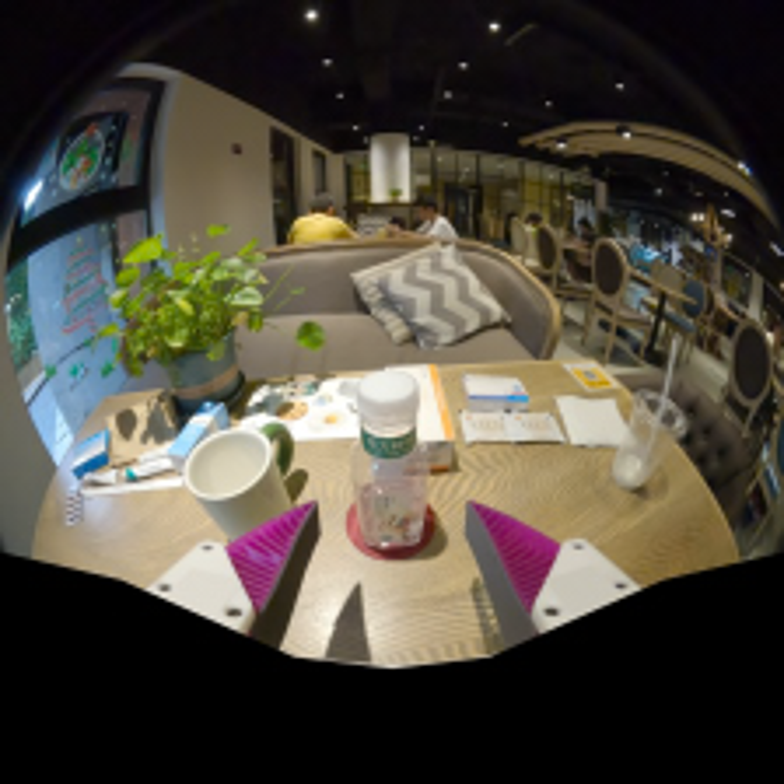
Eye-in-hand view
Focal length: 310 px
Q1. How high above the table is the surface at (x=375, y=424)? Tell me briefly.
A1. Relative to the table, the height of the surface at (x=375, y=424) is 14.5cm.

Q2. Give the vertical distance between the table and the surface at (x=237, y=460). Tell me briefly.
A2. Measured up from the table, the surface at (x=237, y=460) is at 6.8cm.

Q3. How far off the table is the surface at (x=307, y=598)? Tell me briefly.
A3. The surface at (x=307, y=598) is 0.0cm above the table.

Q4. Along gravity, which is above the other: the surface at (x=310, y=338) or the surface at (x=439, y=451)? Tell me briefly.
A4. Of the surface at (x=310, y=338) and the surface at (x=439, y=451), the surface at (x=310, y=338) is higher.

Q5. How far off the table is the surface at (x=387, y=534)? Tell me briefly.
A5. Relative to the table, the height of the surface at (x=387, y=534) is 3.2cm.

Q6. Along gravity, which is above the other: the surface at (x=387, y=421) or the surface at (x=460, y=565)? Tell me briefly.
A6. Of the surface at (x=387, y=421) and the surface at (x=460, y=565), the surface at (x=387, y=421) is higher.

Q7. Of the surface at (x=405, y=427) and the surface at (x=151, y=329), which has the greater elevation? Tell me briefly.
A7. The one that's higher is the surface at (x=151, y=329).

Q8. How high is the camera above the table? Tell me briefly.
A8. The camera is 27.0cm above the table.

